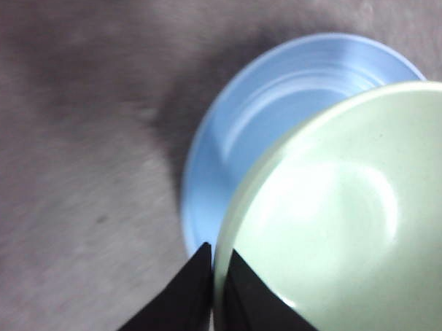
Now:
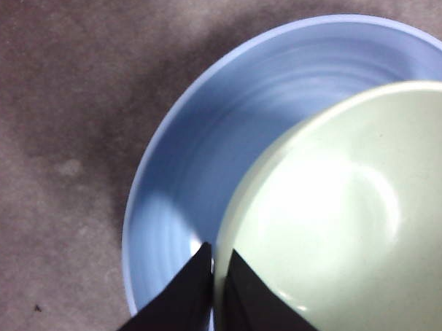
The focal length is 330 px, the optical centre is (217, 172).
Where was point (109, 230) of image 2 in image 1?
[168, 165]
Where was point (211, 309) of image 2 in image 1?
on the gripper
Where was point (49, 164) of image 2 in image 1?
[134, 108]
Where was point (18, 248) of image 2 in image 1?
[101, 167]
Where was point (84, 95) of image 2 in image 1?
[167, 63]
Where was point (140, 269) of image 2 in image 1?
[194, 190]
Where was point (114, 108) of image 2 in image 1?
[186, 75]
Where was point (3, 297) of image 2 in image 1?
[82, 204]
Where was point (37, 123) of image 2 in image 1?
[131, 77]
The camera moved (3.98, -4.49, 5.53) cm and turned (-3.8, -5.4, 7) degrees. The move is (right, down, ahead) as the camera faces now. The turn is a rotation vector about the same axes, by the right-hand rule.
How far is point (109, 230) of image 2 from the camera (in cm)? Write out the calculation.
Match in image 1: (168, 165)
Lens distortion: small
With the camera's turn undone = (168, 165) rotated by (3.8, 5.4, -7) degrees = (197, 147)
Parallax in x = 197 - 109 = 88 px
Pixels from centre = 197 - 217 = -20 px
Depth = (focal length * move right - pixels from centre * move ahead) / parallax = (330 * 3.98 - (-20) * 5.53) / 88 = (1313.4 - (-110.6)) / 88 = 1424 / 88 = 16.2 cm
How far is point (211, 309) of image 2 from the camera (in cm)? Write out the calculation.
Match in image 1: it moves with the camera, so can't triangulate
Depth ~ 10.3 cm
